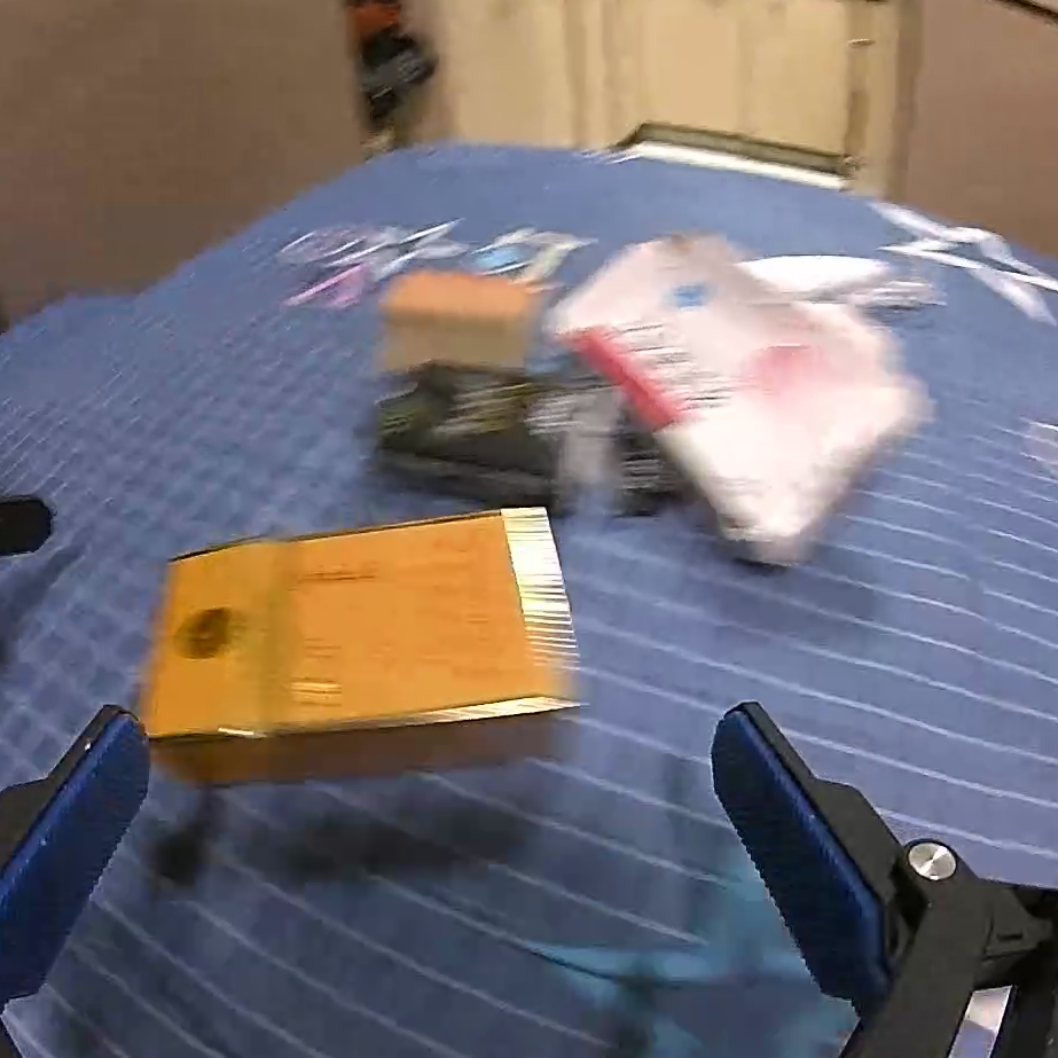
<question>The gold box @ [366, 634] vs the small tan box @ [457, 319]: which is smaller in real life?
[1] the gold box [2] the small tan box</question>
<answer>2</answer>
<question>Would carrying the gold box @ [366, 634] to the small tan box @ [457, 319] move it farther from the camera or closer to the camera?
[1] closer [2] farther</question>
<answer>2</answer>
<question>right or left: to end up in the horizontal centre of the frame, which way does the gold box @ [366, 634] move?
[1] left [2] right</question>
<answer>2</answer>
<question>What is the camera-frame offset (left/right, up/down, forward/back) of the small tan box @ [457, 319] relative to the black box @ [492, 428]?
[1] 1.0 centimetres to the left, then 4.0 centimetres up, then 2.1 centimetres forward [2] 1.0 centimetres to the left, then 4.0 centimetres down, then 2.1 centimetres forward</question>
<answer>1</answer>
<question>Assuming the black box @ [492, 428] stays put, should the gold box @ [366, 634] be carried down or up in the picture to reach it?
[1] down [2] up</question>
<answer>2</answer>
